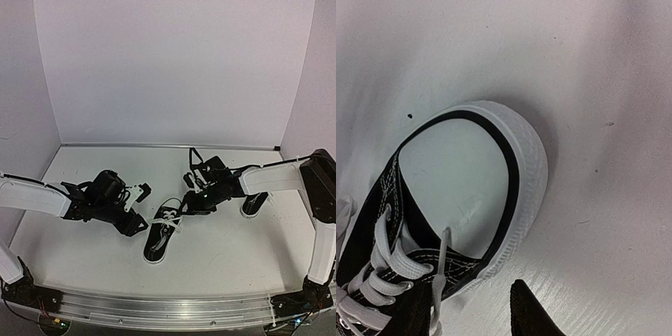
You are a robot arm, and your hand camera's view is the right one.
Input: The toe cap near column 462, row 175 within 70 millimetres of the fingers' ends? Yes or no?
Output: Yes.
